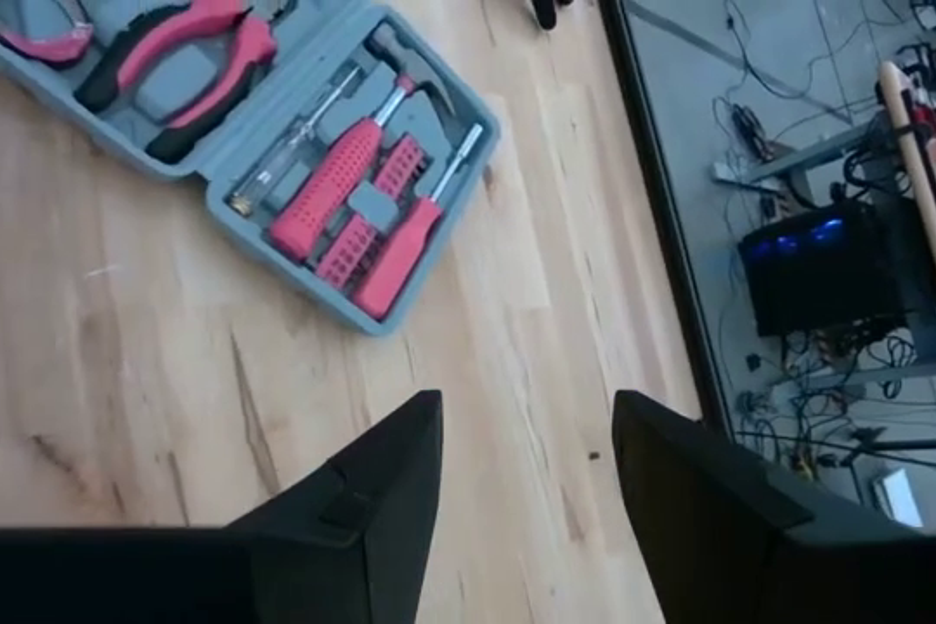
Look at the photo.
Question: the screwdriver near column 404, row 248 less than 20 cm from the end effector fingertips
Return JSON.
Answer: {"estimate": false}

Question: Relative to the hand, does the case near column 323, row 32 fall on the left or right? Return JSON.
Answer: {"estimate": "left"}

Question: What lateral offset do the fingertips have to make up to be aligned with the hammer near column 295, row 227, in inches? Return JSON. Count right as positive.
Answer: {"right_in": -4}

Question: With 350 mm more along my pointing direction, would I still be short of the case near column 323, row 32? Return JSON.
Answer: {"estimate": false}

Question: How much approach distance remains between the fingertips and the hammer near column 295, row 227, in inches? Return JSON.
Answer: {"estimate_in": 8}

